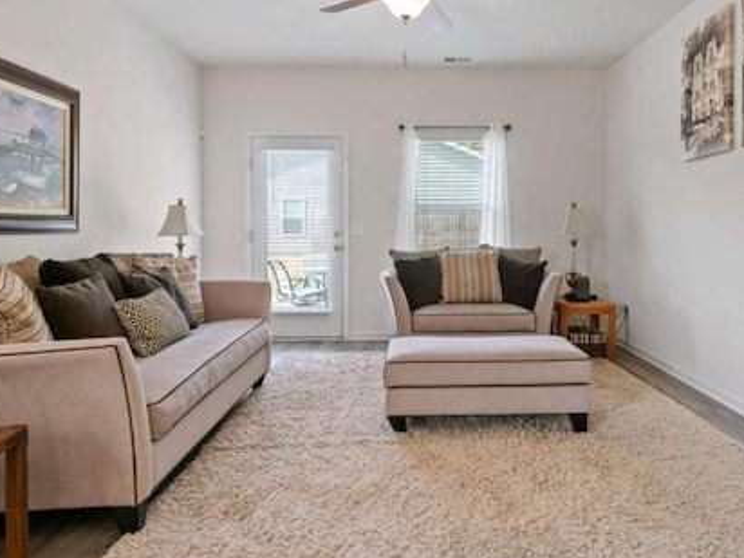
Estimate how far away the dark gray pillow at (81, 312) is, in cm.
243.6
